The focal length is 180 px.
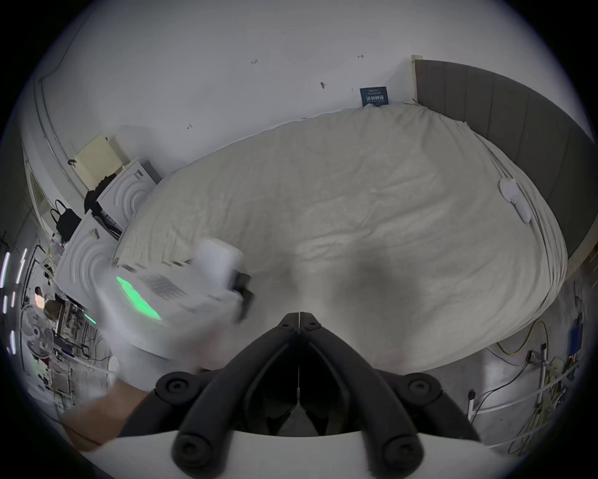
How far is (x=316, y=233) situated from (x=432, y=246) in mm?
223

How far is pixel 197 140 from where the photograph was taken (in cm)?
108.1

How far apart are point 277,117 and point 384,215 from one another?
1045 millimetres

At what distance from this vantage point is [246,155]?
73.2 cm

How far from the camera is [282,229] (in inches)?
14.99

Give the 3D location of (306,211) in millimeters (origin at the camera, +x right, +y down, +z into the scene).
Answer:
(18, -62, 390)

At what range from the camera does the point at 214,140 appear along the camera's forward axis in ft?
3.595

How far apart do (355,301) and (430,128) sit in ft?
2.260

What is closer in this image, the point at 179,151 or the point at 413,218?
the point at 413,218

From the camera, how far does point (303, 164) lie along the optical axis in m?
0.516

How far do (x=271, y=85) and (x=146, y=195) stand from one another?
1331 mm

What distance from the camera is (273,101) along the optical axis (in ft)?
2.927

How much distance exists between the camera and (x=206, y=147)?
1.133 m

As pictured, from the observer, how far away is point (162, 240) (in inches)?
21.00

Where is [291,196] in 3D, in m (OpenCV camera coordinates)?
(-0.020, -0.108, 0.437)

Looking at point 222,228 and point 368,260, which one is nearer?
point 368,260

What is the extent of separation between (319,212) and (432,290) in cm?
26.9

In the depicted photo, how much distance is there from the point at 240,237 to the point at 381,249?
1.010ft

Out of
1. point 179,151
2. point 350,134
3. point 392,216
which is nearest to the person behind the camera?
point 392,216

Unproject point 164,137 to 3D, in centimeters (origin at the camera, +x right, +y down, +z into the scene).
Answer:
(-110.8, -84.1, 102.3)

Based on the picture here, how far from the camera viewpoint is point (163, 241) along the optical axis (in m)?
0.526

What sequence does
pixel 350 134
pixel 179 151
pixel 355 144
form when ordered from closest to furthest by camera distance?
1. pixel 355 144
2. pixel 350 134
3. pixel 179 151

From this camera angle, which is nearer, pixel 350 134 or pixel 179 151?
pixel 350 134
